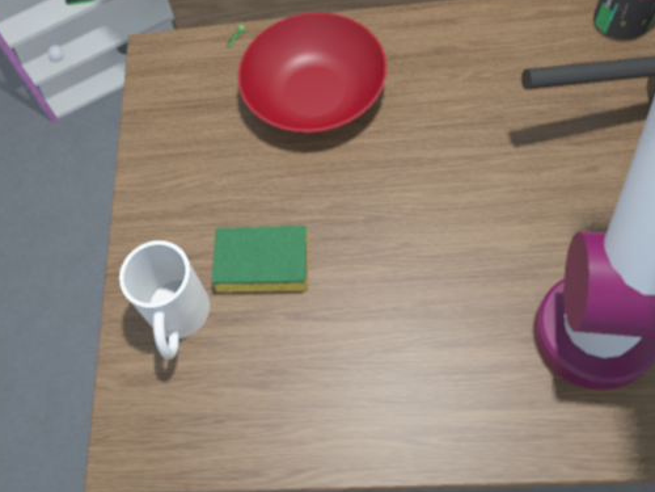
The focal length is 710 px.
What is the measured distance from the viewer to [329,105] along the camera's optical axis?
0.876 metres

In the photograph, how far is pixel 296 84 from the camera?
35.16 inches

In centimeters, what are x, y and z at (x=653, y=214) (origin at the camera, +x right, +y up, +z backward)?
(23.0, 2.3, -52.8)

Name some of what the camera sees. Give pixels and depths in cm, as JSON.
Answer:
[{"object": "mug", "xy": [157, 284], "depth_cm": 77.5}, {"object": "sponge", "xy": [261, 259], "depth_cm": 76.6}, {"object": "bowl", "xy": [312, 72], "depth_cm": 89.9}]

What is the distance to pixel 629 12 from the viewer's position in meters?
0.849

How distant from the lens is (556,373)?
72.4 cm

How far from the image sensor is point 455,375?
28.82 inches

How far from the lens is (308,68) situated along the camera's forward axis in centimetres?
90.2

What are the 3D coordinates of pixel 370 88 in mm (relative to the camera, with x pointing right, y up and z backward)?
(51, 191, -861)

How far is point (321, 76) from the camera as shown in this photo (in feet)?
2.939

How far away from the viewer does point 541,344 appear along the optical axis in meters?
0.719
